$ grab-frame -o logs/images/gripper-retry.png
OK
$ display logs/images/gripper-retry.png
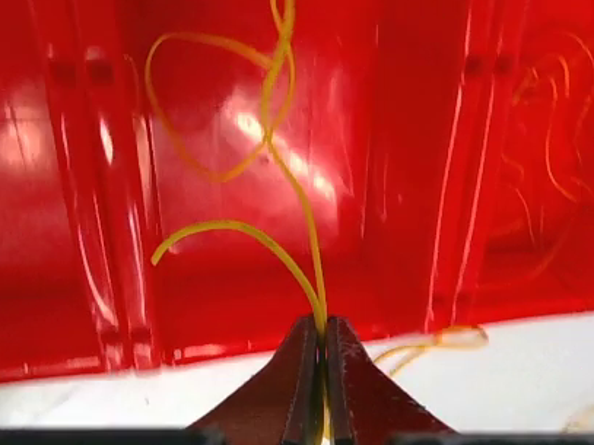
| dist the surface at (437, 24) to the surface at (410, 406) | 5.5 in |
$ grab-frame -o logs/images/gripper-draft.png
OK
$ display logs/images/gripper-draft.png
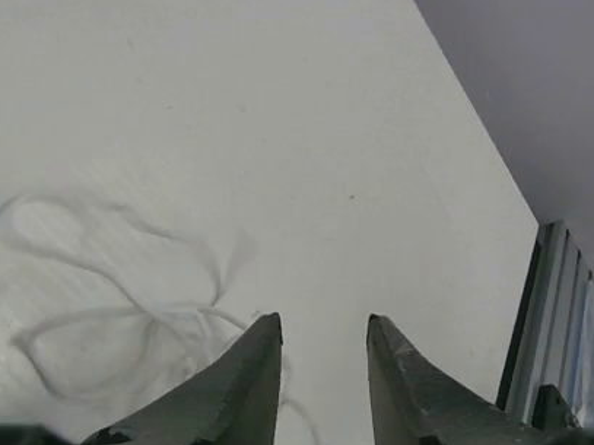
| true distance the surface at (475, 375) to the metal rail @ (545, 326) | 5.6 in |
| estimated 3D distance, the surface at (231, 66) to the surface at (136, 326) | 5.7 in |
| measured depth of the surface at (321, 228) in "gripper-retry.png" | 10.9 in |
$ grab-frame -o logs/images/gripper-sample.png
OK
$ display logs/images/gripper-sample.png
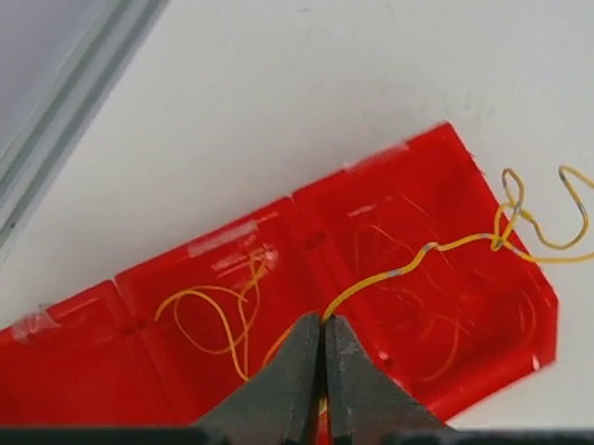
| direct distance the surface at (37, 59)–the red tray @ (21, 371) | 10.8 in |
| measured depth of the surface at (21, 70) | 19.1 in |
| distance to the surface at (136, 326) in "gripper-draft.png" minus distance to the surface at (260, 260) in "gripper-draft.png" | -2.1 in |
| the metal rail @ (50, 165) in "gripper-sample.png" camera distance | 18.7 in |
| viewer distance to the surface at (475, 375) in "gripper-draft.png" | 14.7 in |
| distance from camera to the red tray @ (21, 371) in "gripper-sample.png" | 13.8 in |
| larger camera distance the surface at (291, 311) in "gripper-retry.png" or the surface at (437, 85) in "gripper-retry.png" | the surface at (291, 311) in "gripper-retry.png" |
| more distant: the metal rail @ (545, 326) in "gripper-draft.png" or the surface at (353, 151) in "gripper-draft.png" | the metal rail @ (545, 326) in "gripper-draft.png" |
